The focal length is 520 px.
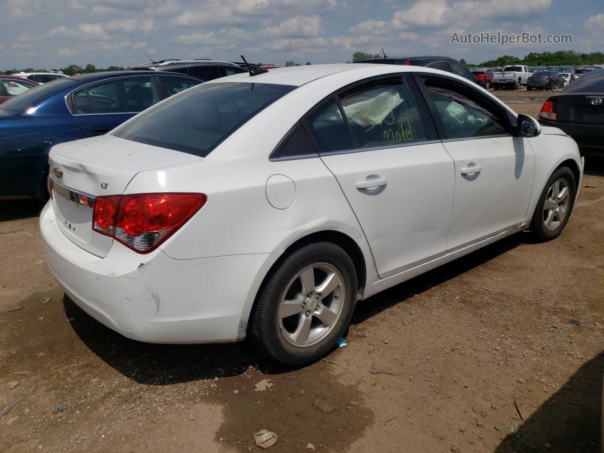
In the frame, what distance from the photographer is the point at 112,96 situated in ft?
20.5

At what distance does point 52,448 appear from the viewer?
7.87 feet

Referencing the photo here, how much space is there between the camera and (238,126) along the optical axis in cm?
280

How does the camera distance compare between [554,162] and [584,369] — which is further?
[554,162]

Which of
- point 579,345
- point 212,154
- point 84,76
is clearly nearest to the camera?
point 212,154

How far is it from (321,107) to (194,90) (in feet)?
3.82

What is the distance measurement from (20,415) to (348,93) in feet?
8.22

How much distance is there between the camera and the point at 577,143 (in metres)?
7.56

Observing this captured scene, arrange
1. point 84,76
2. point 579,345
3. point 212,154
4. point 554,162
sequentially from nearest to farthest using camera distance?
point 212,154 → point 579,345 → point 554,162 → point 84,76

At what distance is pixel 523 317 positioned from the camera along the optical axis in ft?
11.7

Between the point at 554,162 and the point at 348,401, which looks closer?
the point at 348,401

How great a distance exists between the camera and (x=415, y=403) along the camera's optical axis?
2.71 m

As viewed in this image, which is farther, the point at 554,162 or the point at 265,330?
the point at 554,162

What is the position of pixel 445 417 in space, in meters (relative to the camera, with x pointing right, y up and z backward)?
(0.71, -0.95, -2.60)

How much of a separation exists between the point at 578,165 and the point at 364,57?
565 inches

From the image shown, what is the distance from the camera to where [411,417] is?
2604 millimetres

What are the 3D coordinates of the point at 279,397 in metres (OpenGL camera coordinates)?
(-0.12, -0.90, -2.75)

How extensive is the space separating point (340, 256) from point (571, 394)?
141 centimetres

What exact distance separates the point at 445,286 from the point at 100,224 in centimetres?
265

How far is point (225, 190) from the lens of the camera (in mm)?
2496

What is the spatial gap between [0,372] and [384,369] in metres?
2.19

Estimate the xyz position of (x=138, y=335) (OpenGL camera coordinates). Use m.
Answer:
(-0.78, -0.52, -2.51)

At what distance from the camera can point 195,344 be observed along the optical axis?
3.06 metres
